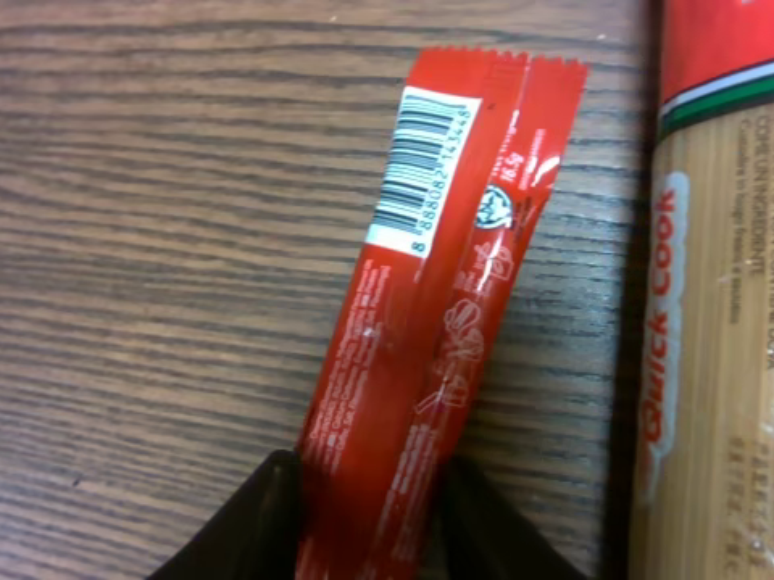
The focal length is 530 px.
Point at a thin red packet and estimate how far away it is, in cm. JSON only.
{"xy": [489, 102], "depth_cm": 9.0}
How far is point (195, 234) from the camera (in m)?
0.120
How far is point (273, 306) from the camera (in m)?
0.113
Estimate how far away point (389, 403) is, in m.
0.088
